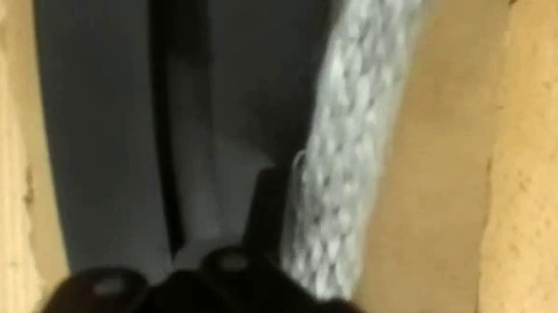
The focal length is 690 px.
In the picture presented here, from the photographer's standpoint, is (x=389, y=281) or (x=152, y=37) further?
(x=389, y=281)

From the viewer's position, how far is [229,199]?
16.4cm

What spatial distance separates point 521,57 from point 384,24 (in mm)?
93

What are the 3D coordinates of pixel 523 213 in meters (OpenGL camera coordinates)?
(0.086, -0.020, -0.237)

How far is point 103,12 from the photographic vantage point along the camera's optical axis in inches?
6.05

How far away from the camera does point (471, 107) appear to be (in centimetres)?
17.4

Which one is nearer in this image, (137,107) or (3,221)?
(137,107)

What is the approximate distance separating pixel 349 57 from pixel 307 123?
0.061ft

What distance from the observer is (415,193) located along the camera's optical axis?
179mm

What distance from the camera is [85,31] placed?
0.509 ft

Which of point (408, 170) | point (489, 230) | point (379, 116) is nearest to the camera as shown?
point (379, 116)

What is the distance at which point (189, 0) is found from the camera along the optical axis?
0.500 feet

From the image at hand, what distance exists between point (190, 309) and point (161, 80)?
6.4 centimetres

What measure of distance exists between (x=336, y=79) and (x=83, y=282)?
0.07 metres

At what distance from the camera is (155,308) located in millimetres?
114

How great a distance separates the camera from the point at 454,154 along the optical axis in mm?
177

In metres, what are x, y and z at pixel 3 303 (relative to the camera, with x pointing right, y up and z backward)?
(-0.102, -0.055, -0.267)
